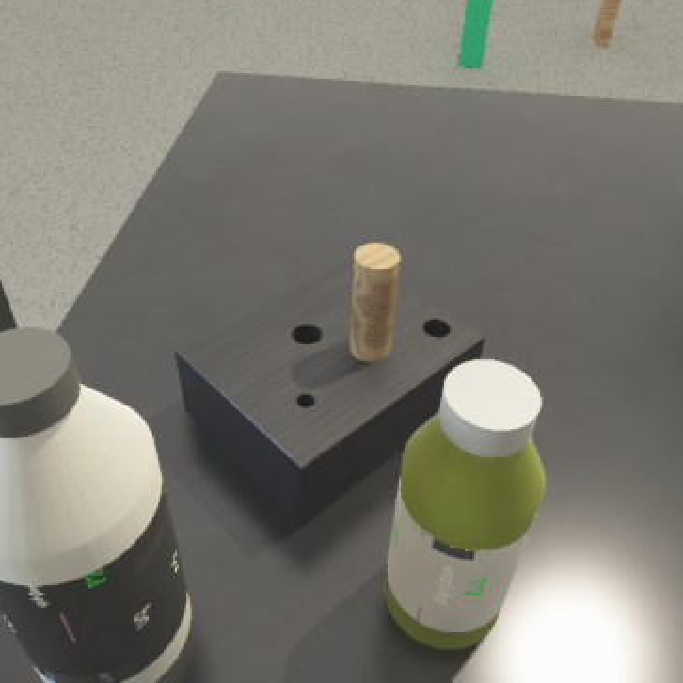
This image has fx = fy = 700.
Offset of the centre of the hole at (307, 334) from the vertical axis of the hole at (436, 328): 3 in
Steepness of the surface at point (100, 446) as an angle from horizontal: 58 deg
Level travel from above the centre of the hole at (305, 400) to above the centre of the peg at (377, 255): 2 in
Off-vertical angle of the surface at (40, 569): 0 deg
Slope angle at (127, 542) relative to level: 90 deg
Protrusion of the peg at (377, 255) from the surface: 2 in
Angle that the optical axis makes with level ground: 43 deg
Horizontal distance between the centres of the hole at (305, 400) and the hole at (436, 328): 3 in
